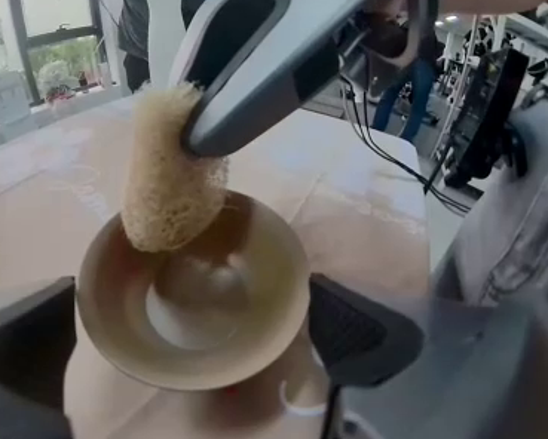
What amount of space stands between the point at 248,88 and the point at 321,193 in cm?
17.3

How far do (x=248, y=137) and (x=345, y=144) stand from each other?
0.885 feet

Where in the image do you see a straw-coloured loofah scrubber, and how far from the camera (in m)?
(170,175), 0.094 m

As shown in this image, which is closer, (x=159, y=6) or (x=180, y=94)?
(x=180, y=94)

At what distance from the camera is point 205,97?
0.08 meters

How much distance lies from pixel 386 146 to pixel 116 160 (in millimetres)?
391

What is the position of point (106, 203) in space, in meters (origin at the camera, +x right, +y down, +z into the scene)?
(-0.153, -0.009, 0.169)

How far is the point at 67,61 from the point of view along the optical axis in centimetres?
122.5

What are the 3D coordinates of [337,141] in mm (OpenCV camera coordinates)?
(99, -111, 330)

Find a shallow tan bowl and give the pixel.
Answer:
(226, 340)

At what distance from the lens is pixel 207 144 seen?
3.44 inches

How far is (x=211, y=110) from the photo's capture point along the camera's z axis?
0.08m

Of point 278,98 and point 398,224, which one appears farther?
point 398,224

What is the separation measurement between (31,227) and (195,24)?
0.22m

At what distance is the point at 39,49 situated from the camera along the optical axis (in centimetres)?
90.9

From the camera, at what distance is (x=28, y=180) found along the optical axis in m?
0.16

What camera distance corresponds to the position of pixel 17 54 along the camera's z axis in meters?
0.74

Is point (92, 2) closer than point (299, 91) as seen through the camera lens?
No

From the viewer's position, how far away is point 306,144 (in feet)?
1.01
